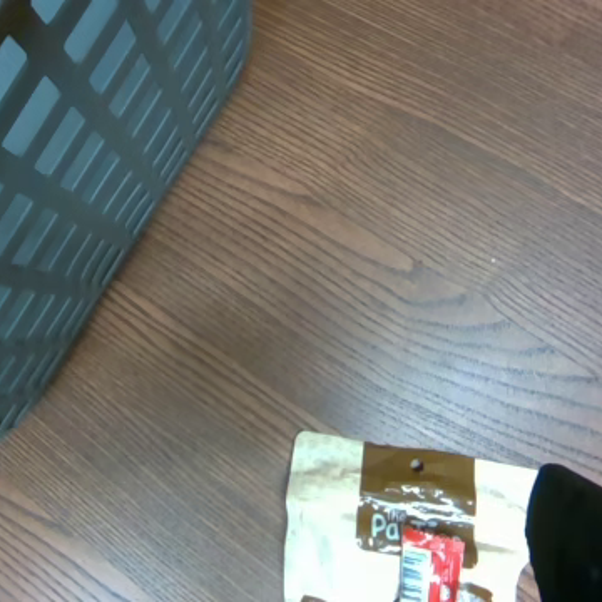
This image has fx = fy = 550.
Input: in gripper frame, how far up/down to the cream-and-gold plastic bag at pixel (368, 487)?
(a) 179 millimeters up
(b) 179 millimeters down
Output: b
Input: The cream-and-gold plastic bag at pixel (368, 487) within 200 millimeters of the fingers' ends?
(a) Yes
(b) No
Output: b
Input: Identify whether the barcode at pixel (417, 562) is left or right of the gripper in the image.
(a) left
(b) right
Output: b
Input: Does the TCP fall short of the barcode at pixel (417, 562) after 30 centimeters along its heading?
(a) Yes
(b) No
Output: b
